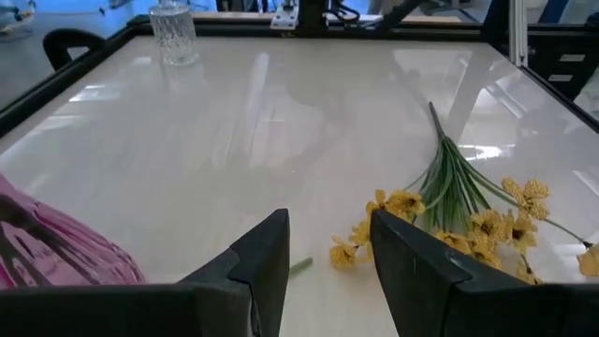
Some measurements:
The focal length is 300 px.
The point at column 359, row 17 sits 65 centimeters from the camera.
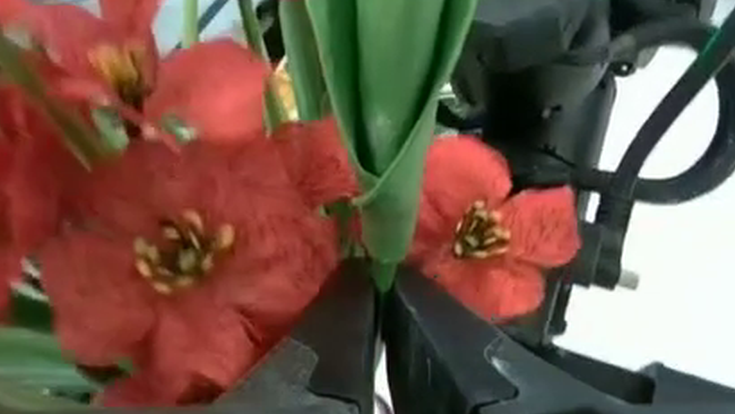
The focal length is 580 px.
The point at column 420, row 402 sits 8 centimeters from the camera.
